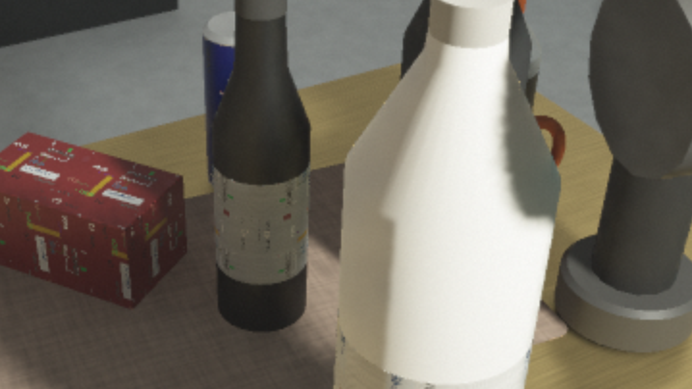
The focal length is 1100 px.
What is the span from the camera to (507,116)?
0.419 m

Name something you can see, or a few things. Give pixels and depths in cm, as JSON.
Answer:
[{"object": "box", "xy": [78, 218], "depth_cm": 70.4}, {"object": "bottle", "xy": [438, 309], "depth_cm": 43.9}]

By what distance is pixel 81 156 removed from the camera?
761mm

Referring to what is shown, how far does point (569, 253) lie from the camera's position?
74.4 centimetres

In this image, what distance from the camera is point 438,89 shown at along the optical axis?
1.363ft

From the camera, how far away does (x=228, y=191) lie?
66.2 cm

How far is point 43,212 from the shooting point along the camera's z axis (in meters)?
0.715
